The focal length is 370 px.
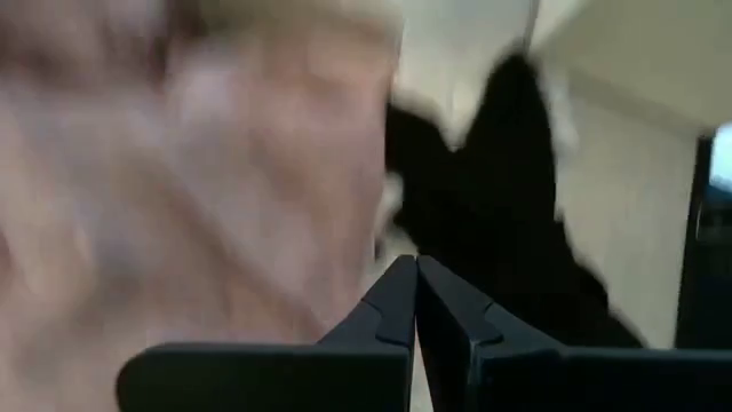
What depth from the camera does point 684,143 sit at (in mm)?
496

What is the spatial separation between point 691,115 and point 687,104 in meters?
0.028

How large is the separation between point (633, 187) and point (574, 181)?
0.083 metres

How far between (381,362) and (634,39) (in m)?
0.462

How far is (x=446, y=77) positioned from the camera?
467mm

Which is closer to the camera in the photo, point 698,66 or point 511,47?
point 698,66

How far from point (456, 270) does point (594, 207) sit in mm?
209

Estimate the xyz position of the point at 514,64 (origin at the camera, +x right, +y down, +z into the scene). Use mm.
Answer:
(190, -191, 484)

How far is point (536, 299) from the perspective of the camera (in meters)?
0.395

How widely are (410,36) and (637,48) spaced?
25.0cm

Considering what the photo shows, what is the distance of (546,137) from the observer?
454 millimetres

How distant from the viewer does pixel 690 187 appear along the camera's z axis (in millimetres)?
481

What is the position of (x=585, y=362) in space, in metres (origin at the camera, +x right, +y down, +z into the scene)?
(0.020, 0.014, 0.034)

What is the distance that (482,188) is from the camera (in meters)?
0.420

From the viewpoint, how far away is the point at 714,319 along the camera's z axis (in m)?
0.444

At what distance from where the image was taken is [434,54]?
0.472 metres

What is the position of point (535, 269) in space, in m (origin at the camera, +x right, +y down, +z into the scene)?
(0.184, 0.065, 0.407)

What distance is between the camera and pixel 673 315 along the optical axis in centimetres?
43.6

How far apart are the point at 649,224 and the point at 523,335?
515 millimetres
